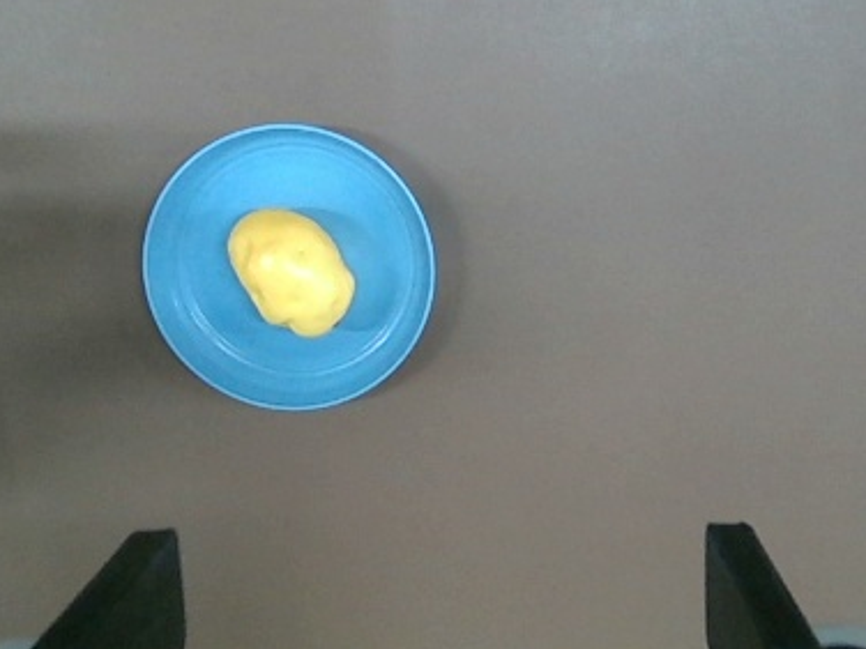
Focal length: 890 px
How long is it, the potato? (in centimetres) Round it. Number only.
9
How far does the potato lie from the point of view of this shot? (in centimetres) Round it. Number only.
57
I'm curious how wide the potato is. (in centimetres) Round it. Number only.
6
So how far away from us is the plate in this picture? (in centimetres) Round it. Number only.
62
